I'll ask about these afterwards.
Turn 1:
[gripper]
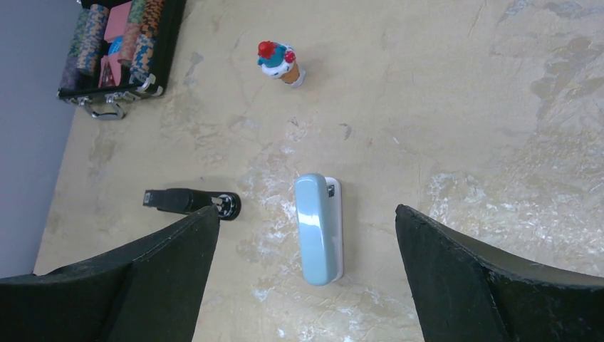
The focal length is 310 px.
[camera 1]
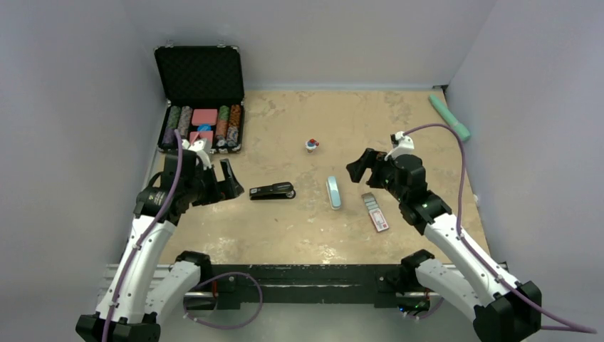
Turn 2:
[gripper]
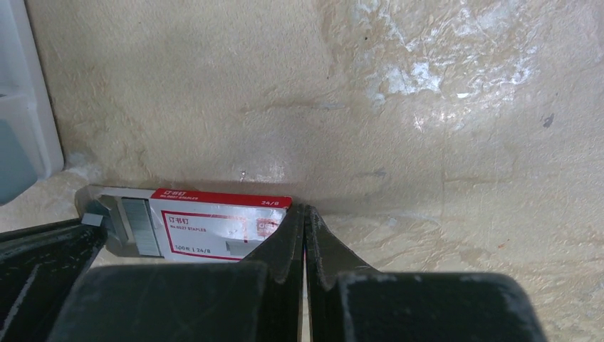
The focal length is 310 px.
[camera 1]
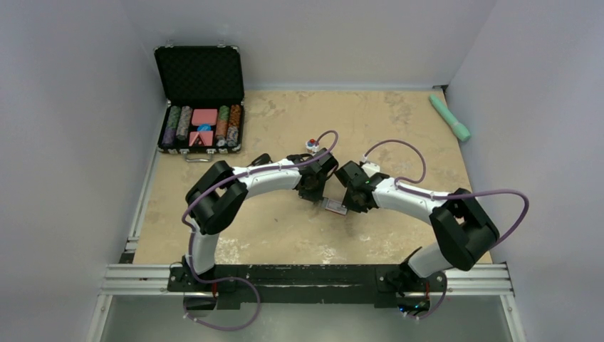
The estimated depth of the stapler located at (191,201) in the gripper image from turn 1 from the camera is 34 cm.
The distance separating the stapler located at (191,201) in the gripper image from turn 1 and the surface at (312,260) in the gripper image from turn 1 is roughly 15 cm.
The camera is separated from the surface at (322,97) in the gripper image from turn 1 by 36 cm.
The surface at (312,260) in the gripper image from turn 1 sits 29 cm from the camera.
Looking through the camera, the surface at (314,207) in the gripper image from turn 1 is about 28 cm away.
